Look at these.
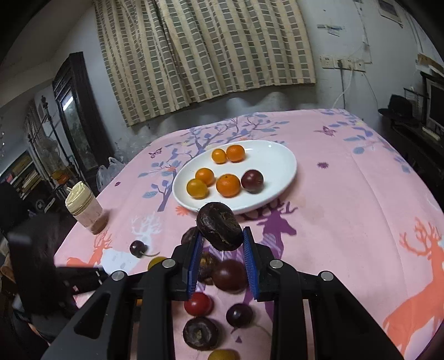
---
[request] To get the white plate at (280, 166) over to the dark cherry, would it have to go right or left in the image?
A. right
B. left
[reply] B
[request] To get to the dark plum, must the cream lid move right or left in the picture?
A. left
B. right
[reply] B
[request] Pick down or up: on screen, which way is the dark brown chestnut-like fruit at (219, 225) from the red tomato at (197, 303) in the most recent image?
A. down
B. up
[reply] B
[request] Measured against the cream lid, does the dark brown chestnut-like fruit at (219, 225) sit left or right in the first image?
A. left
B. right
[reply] B
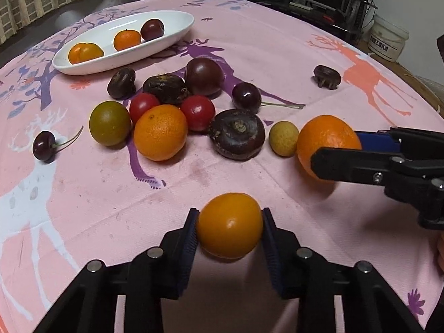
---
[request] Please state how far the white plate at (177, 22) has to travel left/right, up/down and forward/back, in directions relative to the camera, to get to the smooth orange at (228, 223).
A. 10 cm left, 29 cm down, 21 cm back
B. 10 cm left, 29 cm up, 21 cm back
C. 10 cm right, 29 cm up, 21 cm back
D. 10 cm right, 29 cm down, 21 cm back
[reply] D
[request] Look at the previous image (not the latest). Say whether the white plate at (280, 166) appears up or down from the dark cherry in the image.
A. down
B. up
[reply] B
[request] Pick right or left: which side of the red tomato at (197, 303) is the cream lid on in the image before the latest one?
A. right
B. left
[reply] B
